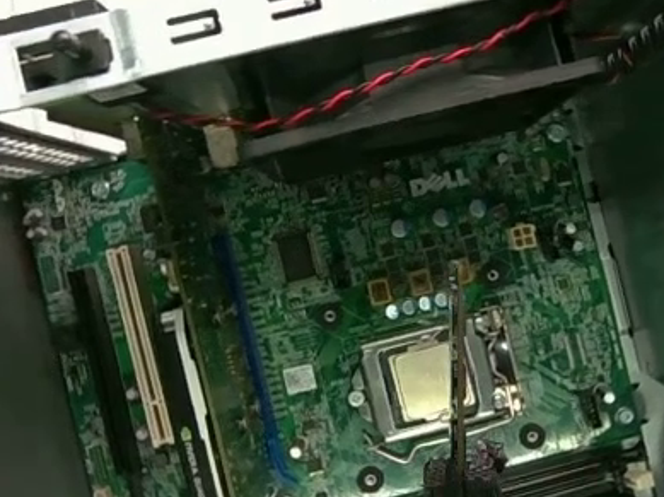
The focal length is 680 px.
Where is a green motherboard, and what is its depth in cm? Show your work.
Location: (308, 291)
Edges: (67, 379), (596, 249)
Size in the image = √((596 − 67)² + (379 − 249)²) = 545 px
Real size ≈ 24.1 cm
Depth = focal length × real size ÷ size in the image = 680 × 24.1 ÷ 545 = 30.1 cm
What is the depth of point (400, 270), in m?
0.301
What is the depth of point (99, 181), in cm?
29.3
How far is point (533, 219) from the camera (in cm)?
30.6
